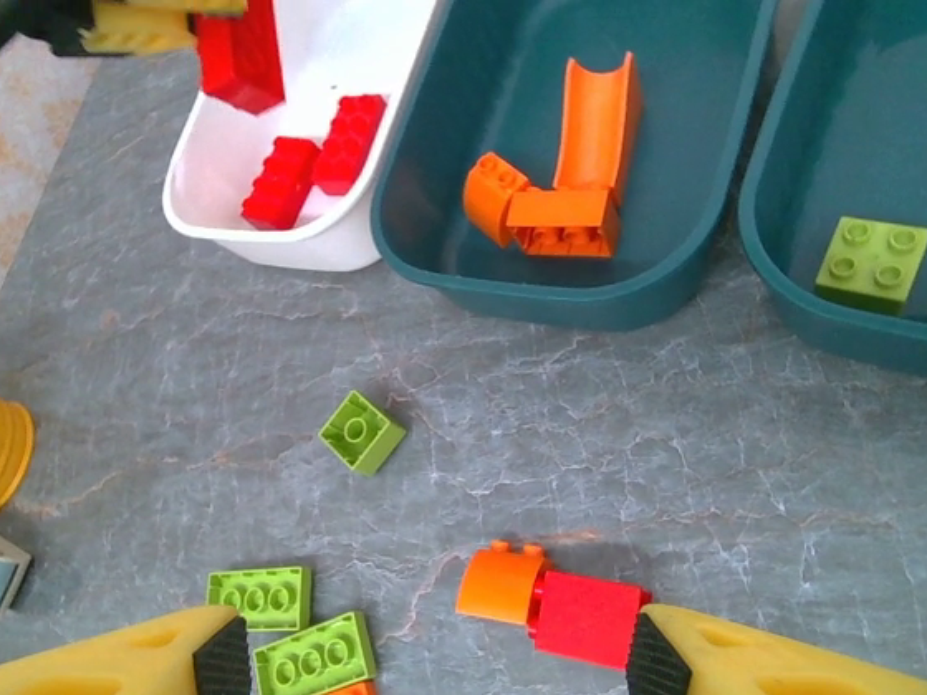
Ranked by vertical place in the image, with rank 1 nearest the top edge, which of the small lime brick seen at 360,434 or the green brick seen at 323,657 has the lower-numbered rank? the small lime brick
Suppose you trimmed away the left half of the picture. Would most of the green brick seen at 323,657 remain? no
